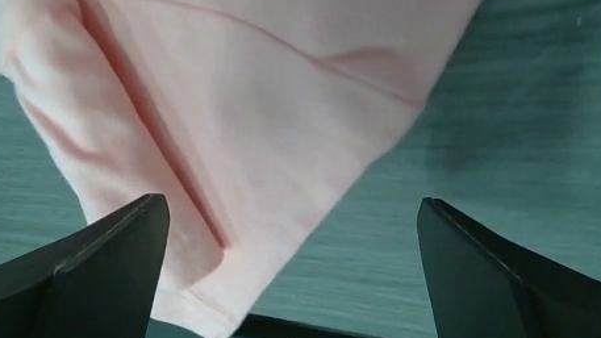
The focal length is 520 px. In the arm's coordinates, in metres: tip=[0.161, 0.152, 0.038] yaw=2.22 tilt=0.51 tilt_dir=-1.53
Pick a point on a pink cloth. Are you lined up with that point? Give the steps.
Pink cloth: at (220, 16)
Going straight down, the gripper lands at: (325, 159)
Gap right in the image: about -0.035 m
Gap up in the image: about 0.044 m
Image right, in the arm's axes = (cos(yaw), sin(yaw)) = (cos(2.22), sin(2.22)) = (-0.605, 0.797)
Image up, in the arm's axes = (-sin(yaw), cos(yaw)) = (-0.797, -0.605)
Move = gap right * image right + gap up * image up = -0.035 * (-0.605, 0.797) + 0.044 * (-0.797, -0.605) = (-0.014, -0.055) m
Target = tip + move = (0.161, 0.152) + (-0.014, -0.055) = (0.147, 0.097) m
Distance to move = sqrt((-0.014)^2 + (-0.055)^2) = 0.057 m
Lined up (within 0.02 m)? 0.057 >= 0.02, so no
